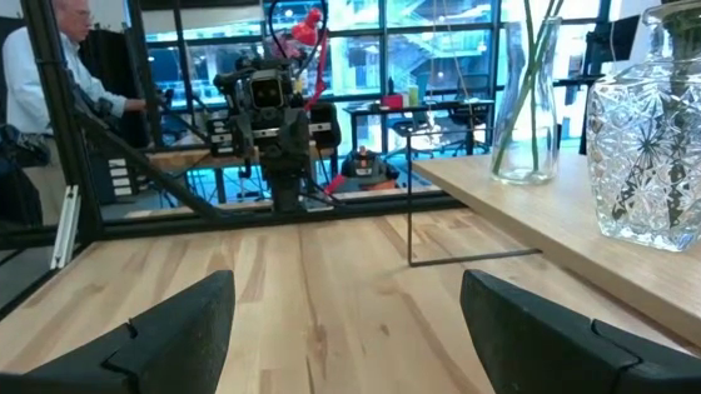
- Left or right: which way must the jaws travel to line up with the vase seen at column 654, row 149? Use a full sentence.
- With respect to the fingers, the vase seen at column 654, row 149 is located on the right.
- How far must you still advance to be level with the vase seen at column 654, row 149? Use a full sentence.
- The gripper's remaining advance to be level with the vase seen at column 654, row 149 is 11.7 centimetres.
- Give the vertical distance between the gripper's pointing direction and the vase seen at column 654, row 149 in the hand-mounted camera view. Use a full sentence.
- In the gripper's own frame, the vase seen at column 654, row 149's up/down displacement from the approach line is 1.7 centimetres up.
